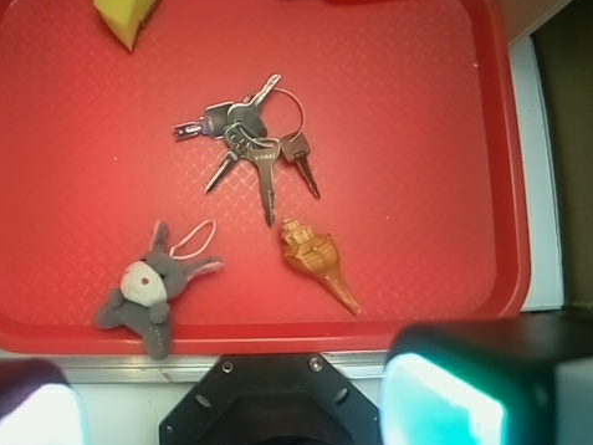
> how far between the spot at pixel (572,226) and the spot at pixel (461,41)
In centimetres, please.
16.9
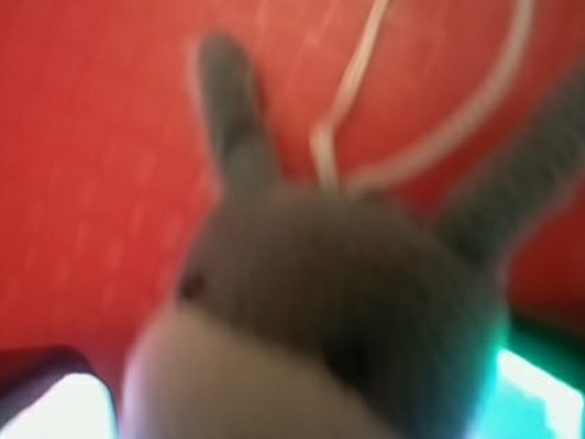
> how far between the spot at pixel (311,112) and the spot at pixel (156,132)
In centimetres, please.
2.8
